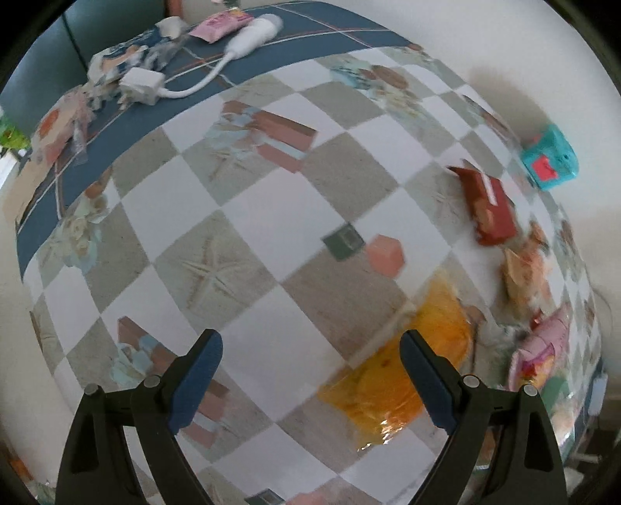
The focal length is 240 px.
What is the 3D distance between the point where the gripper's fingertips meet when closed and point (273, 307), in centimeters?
2.6

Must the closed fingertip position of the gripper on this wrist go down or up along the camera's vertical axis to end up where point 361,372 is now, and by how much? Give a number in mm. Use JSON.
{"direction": "down", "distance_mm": 30}

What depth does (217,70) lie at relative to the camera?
172 millimetres

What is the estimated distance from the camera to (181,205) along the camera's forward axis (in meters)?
0.14

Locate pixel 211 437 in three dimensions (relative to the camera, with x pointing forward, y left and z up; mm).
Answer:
(117, 64, -111)

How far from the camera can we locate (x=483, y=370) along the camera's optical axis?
0.14 metres

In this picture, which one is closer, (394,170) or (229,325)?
(229,325)

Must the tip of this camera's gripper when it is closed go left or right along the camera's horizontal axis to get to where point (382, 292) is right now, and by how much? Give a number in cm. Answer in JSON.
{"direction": "right", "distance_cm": 4.9}

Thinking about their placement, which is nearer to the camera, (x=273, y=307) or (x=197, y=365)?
(x=197, y=365)

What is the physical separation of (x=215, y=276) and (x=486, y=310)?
0.21m

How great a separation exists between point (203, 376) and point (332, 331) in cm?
8.3

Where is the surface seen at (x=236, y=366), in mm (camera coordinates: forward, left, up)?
(130, 44, -60)

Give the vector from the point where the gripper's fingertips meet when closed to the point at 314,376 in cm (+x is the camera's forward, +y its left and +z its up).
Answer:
(0.5, -0.3, -3.2)

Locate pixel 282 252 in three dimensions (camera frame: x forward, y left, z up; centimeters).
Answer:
(14.9, 1.7, 0.9)

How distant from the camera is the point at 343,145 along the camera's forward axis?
0.17 meters

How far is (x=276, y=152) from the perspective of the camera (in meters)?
0.16

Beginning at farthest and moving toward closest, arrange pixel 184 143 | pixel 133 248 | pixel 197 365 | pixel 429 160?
pixel 429 160
pixel 184 143
pixel 133 248
pixel 197 365

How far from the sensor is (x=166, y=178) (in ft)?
0.48

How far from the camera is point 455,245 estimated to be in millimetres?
170

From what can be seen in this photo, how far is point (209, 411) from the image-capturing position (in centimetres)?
12.1

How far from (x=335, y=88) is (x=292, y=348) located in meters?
0.24

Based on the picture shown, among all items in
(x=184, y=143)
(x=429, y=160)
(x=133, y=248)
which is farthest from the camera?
(x=429, y=160)

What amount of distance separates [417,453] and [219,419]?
15.1 centimetres

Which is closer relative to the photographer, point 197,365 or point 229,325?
point 197,365

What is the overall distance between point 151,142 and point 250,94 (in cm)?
9.9

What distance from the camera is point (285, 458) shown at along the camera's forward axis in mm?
120

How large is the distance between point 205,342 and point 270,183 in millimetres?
113
